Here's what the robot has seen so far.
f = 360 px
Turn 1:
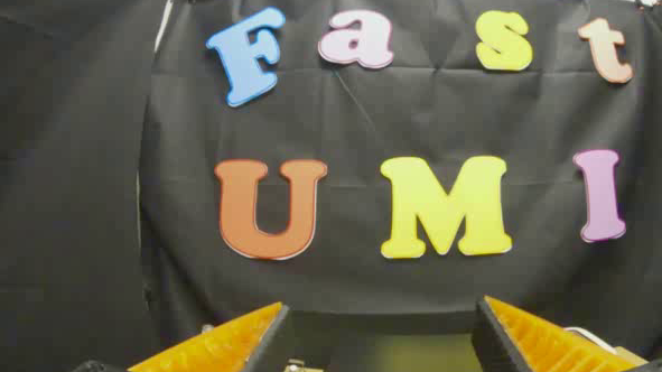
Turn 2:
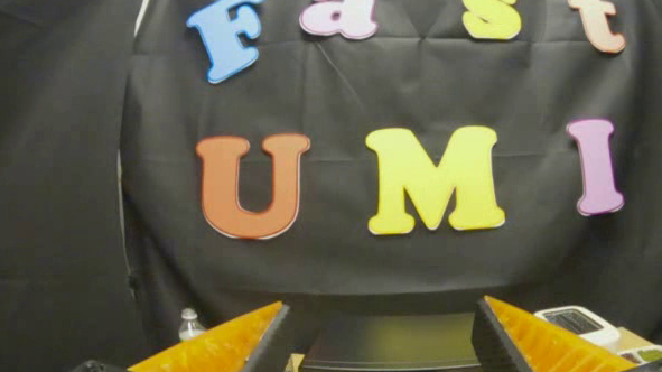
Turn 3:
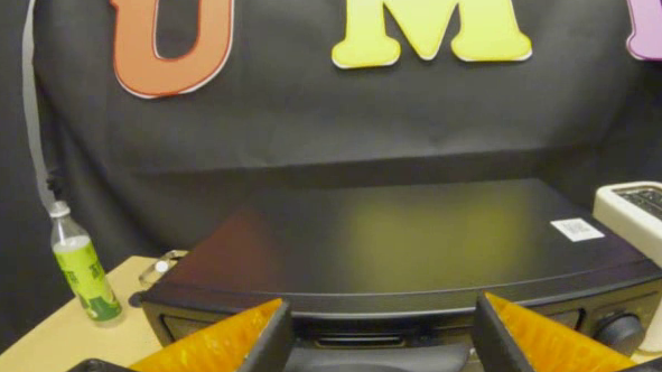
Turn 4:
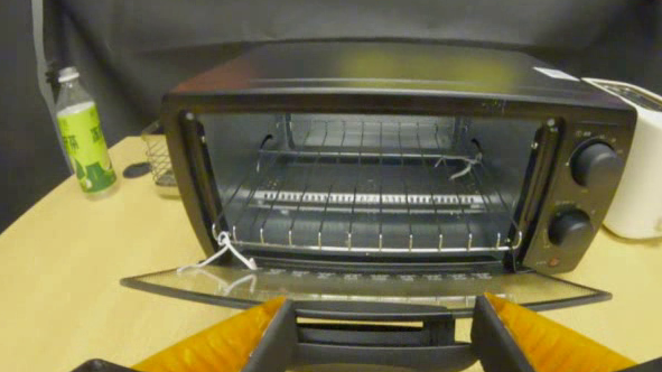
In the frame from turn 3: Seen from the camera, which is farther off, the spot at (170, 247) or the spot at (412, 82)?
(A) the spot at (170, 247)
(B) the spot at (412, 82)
(A)
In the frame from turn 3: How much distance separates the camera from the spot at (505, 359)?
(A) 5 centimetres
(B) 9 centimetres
(B)
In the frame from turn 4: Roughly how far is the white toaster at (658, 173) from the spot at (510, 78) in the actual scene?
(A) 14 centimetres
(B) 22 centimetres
(B)
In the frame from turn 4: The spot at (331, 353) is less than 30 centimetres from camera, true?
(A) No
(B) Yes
(B)
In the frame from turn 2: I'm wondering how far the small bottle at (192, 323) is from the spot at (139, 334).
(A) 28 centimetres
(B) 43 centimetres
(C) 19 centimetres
(B)
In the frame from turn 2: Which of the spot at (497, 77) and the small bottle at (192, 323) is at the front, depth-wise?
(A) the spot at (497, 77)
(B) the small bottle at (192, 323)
(B)
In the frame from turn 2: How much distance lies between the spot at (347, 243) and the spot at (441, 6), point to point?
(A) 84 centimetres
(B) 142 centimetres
(A)
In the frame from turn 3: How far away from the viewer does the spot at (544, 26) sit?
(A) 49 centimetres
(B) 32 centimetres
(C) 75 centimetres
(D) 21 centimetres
(A)
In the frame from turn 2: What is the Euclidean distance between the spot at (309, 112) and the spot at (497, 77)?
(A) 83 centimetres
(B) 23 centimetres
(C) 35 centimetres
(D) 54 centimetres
(D)
